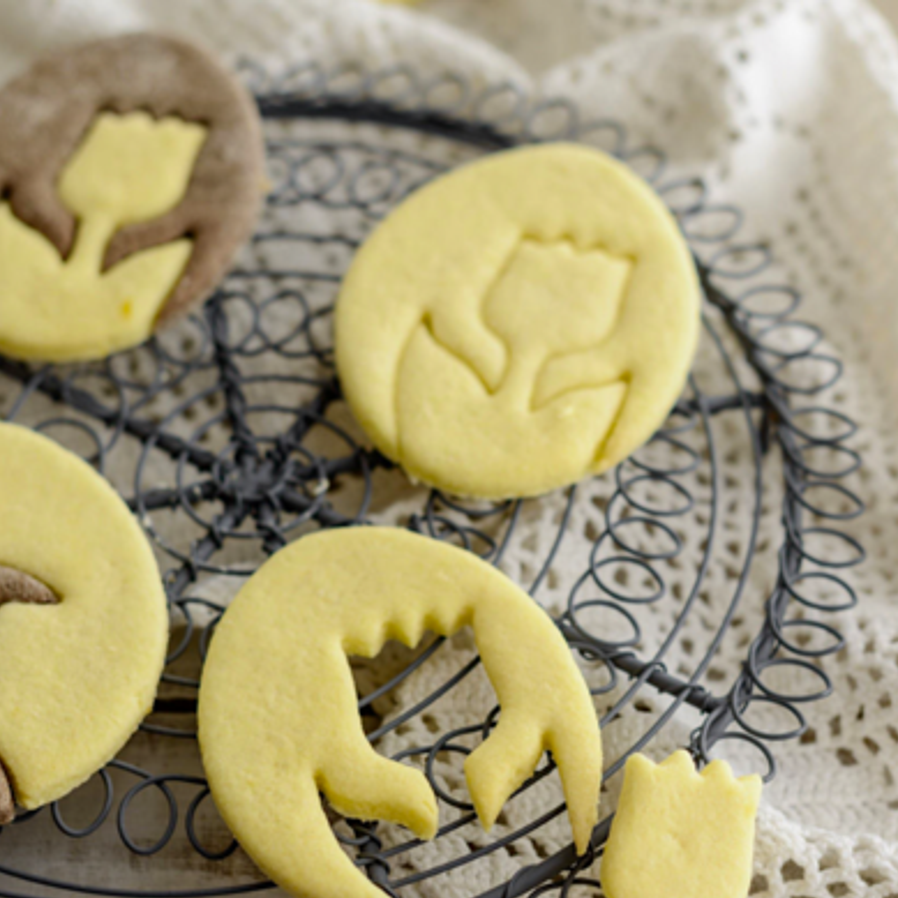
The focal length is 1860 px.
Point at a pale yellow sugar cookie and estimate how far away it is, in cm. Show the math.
Pixel: (319, 719)
Endpoints: (208, 774), (559, 635)
Size in the image = √((559 − 208)² + (774 − 635)²) = 378 px
Actual size ≈ 6.6 cm
Depth = focal length × actual size / size in the image = 1860 × 6.6 / 378 = 32.5 cm
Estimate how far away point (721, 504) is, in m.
0.38
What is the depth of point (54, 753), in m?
0.32
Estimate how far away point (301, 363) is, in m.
0.40
